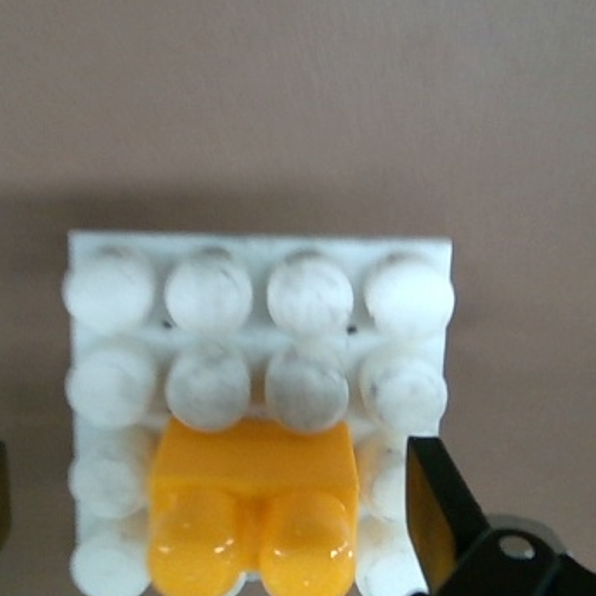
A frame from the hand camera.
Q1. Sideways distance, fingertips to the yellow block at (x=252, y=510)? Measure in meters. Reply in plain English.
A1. It's 0.010 m right.

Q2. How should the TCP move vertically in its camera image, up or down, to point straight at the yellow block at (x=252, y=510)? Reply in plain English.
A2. Should be down.

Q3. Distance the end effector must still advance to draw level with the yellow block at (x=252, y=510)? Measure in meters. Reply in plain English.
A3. 0.014 m more.

